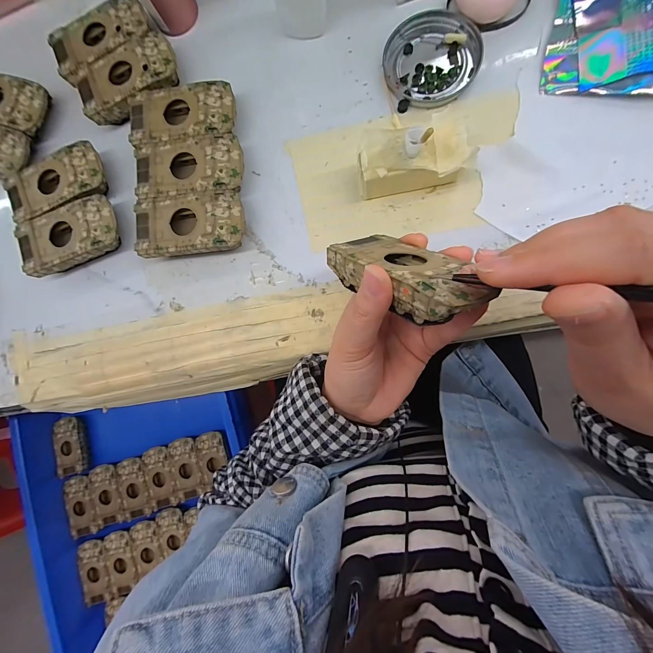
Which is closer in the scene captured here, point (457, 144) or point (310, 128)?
point (457, 144)

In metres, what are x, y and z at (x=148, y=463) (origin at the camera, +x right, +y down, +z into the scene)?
(-0.304, 0.233, 0.509)

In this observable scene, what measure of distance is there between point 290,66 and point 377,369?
29.2 centimetres

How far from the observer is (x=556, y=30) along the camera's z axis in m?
0.244

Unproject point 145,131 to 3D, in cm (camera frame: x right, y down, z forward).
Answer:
(-16.2, -17.5, 26.7)

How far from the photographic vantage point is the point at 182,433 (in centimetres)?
51.1

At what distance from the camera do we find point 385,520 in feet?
0.598

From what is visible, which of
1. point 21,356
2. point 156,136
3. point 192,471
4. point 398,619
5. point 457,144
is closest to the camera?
point 398,619

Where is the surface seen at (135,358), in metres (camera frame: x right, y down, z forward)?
(-0.175, 0.029, 0.272)

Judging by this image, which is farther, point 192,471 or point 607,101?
point 192,471

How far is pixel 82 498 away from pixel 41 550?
0.250 feet

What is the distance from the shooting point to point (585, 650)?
0.102 metres

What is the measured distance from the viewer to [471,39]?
25.0 cm

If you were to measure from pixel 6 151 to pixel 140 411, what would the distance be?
1.340ft

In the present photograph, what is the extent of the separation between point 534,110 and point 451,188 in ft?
0.287

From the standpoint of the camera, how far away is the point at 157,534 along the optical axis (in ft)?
1.632

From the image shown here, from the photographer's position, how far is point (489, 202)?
0.803 feet

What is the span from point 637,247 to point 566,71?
0.836ft

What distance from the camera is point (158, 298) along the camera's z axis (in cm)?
28.5

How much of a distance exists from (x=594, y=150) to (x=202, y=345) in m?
0.359

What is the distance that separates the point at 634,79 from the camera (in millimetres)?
227

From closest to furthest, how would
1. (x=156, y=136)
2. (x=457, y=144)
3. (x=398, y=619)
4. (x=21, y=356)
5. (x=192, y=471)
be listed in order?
(x=398, y=619) < (x=457, y=144) < (x=156, y=136) < (x=21, y=356) < (x=192, y=471)
